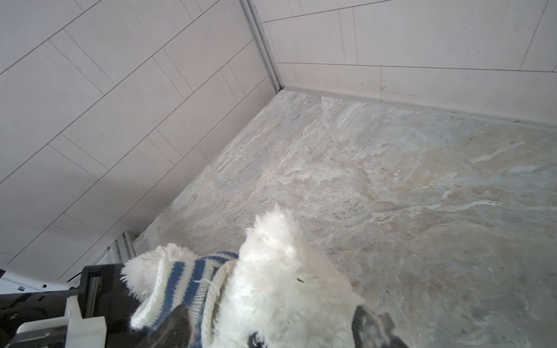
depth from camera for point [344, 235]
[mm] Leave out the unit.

401

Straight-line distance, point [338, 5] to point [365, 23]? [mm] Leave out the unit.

73

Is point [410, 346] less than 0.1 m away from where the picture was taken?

No

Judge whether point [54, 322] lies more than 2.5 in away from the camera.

Yes

